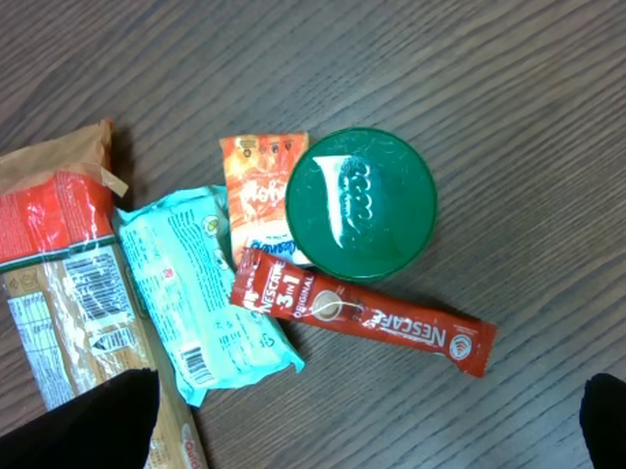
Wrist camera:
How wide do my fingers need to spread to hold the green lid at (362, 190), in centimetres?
6.4
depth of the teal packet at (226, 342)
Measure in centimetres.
26.0
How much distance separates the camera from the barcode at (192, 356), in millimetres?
262
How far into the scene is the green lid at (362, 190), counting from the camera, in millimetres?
188
